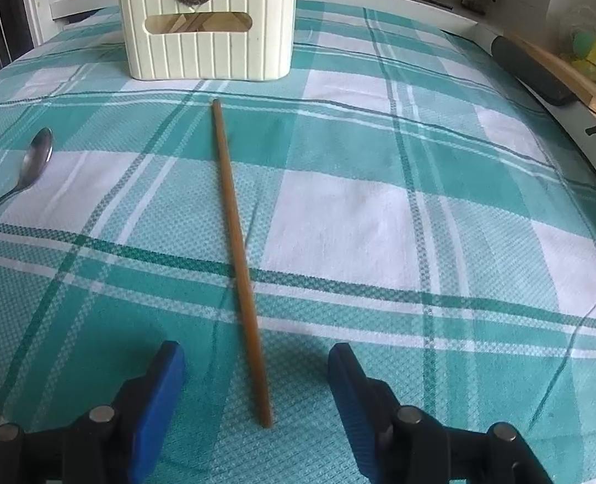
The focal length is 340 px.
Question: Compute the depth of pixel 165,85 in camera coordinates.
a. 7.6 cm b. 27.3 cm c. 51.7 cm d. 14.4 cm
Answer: b

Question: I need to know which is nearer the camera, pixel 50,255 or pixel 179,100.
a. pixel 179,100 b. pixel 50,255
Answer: b

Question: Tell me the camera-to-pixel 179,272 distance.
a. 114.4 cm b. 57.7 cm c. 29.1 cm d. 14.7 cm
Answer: d

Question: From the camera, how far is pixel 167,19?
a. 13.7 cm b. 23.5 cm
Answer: b

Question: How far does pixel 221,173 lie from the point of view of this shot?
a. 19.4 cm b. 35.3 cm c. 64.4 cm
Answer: a

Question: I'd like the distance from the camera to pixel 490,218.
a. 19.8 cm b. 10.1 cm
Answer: a

